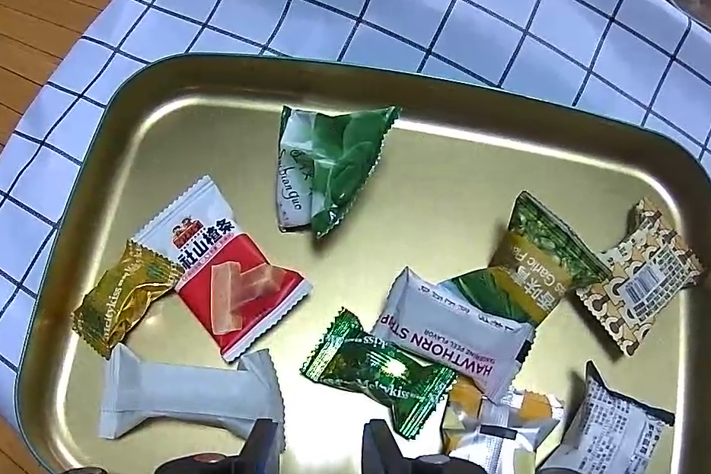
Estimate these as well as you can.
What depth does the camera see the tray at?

It's roughly 10.8in from the lens.

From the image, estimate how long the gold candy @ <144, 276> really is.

Somewhere around 2.0in.

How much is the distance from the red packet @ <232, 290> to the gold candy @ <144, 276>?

Estimated: 1.7in.

